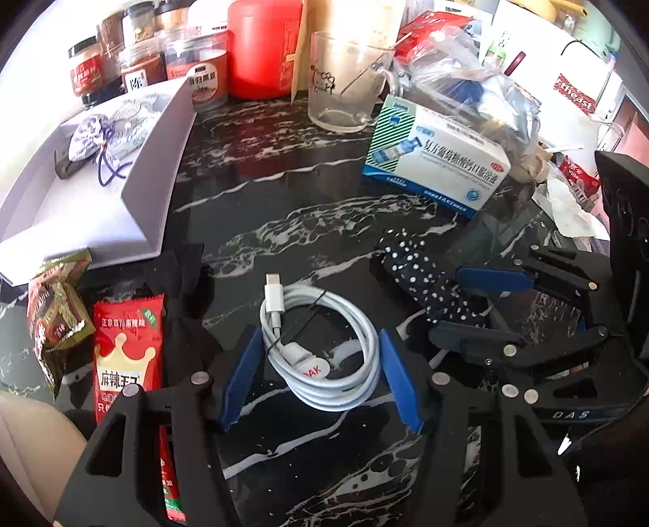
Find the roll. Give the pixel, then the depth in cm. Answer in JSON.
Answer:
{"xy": [426, 276], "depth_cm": 16.0}

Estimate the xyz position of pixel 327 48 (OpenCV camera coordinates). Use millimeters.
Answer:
(7, -228, 193)

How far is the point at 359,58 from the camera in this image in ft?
0.647

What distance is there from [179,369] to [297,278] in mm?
101

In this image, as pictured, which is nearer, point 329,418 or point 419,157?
point 329,418

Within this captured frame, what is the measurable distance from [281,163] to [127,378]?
0.760 ft

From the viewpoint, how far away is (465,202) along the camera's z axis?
0.226 meters

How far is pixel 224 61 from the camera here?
0.255 m

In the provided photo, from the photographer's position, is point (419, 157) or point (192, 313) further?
point (419, 157)

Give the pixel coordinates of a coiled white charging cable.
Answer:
(325, 349)

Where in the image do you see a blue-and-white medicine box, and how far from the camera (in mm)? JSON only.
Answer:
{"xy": [438, 166], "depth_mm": 207}

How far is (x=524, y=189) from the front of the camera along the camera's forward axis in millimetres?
320

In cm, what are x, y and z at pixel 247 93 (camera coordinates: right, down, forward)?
(-11.4, -26.1, 30.8)

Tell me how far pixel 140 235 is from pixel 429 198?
0.268 meters

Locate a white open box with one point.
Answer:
(102,178)

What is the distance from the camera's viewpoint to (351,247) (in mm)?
198

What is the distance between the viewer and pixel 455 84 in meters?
0.190

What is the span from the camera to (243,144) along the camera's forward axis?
255 millimetres

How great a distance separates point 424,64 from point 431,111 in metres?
0.132

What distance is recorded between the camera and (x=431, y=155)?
201 mm
